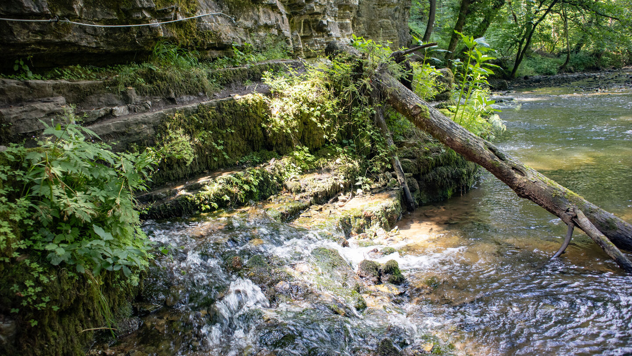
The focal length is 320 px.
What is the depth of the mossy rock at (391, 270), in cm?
359.8
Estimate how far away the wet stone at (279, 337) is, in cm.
250.2
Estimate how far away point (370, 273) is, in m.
3.598
